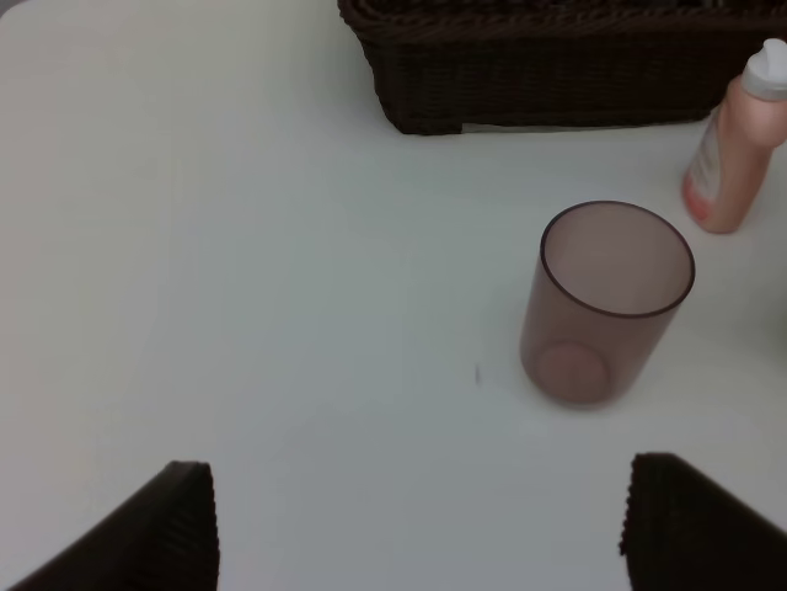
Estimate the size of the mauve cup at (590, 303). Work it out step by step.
Physical size ≈ 10.6 cm
Edges: (539, 387), (648, 210)
Size in pixels = √((648 - 539)² + (387 - 210)²) = 208 px
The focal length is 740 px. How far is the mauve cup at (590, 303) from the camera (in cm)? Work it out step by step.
Depth = focal length · physical size / size in pixels = 740 · 10.6 / 208 = 37.7 cm
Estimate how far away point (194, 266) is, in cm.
45.8
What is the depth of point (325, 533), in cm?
36.2
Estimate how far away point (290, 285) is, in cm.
45.1
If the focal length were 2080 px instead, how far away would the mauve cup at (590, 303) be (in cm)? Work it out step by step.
Depth = focal length · physical size / size in pixels = 2080 · 10.6 / 208 = 106.0 cm
